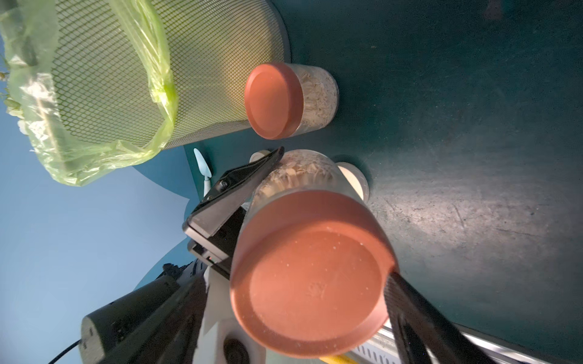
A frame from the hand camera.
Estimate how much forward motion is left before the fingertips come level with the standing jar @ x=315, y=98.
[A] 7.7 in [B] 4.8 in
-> A
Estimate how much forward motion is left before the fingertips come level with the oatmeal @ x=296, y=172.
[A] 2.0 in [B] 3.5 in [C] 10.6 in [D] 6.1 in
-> A
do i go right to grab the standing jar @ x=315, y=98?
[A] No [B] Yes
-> B
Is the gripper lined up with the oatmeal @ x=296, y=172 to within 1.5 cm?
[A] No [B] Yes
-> A
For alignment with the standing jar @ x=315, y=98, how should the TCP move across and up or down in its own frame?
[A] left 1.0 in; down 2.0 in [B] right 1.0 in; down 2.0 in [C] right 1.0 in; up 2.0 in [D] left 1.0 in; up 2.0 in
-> C
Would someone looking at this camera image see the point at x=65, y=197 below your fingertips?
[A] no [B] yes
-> A
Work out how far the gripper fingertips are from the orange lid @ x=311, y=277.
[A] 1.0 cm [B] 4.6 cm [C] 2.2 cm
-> A
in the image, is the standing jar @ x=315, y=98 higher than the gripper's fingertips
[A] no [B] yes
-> B
